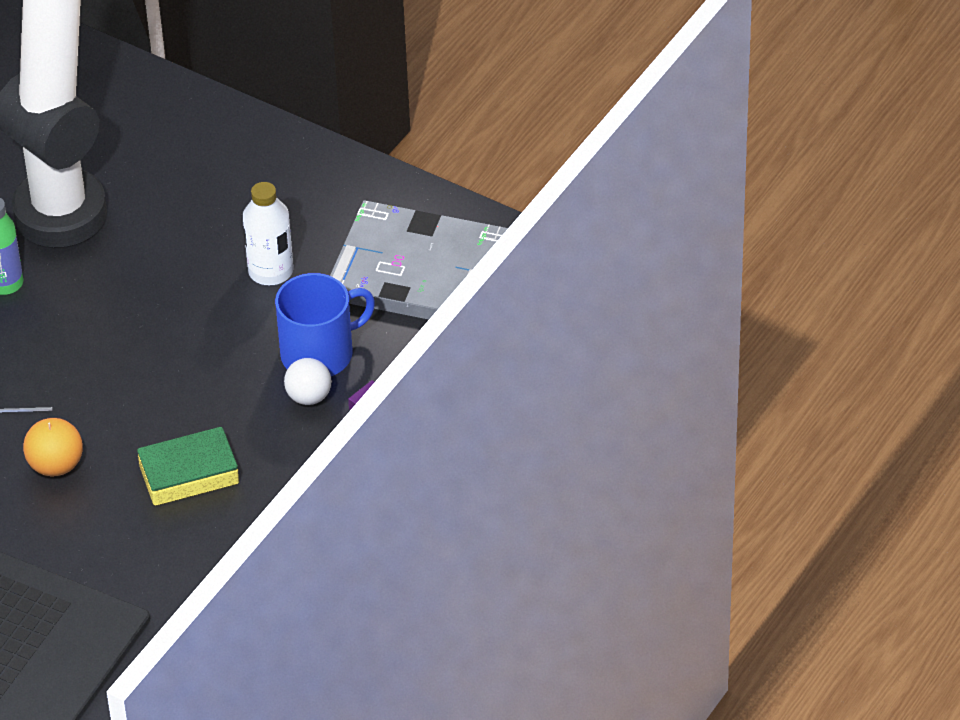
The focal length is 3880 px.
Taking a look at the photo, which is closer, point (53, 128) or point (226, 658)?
point (226, 658)

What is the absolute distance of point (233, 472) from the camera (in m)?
4.595

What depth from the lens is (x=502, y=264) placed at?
13.466ft

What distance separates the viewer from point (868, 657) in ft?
17.748

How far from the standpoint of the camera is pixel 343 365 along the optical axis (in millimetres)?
4730

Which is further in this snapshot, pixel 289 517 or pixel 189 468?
pixel 189 468

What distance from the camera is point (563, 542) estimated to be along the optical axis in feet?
15.056

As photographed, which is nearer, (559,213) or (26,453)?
(559,213)

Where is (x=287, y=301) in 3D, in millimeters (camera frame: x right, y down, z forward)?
(-234, -71, 4724)

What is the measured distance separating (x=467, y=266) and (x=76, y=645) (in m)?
0.733

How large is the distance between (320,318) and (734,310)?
511 mm

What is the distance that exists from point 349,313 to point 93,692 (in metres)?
0.599

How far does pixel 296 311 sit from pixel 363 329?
0.291ft

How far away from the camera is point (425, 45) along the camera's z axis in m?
6.281

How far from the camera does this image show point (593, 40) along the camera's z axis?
247.21 inches

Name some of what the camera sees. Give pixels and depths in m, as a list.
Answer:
- bottle (267, 236): 4.770 m
- book (410, 257): 4.830 m

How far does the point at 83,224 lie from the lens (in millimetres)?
4870

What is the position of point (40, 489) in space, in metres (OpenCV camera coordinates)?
(-0.523, 0.154, 4.616)
